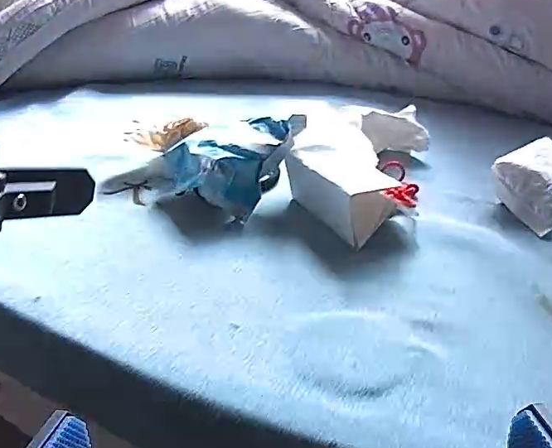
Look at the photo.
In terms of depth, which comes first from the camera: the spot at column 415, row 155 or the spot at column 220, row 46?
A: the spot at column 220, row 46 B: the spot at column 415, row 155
B
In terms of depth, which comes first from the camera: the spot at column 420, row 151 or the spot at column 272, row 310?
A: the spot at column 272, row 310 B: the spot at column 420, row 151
A
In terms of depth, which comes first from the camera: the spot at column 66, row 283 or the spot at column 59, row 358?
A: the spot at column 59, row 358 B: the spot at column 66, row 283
A
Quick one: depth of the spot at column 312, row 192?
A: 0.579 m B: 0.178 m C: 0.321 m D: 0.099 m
C
